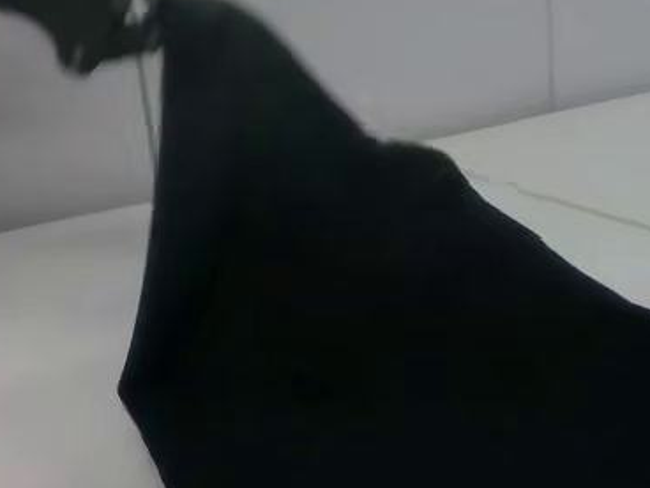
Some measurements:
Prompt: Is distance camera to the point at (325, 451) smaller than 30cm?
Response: no

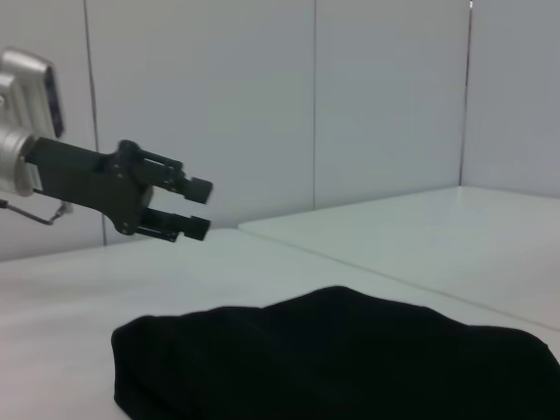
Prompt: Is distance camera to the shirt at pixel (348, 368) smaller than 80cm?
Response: yes

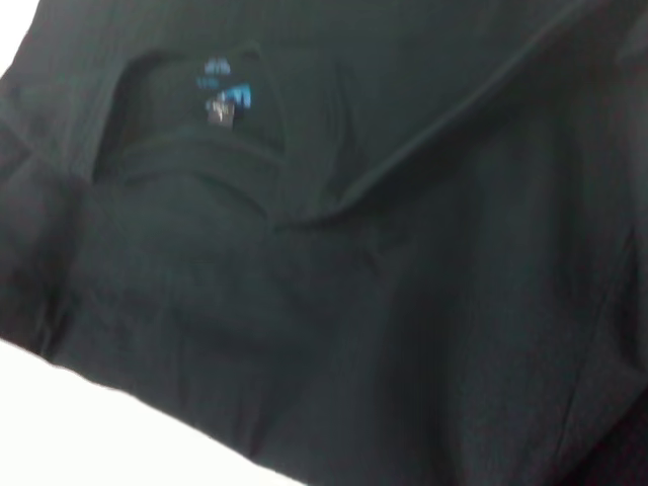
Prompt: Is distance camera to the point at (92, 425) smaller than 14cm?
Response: no

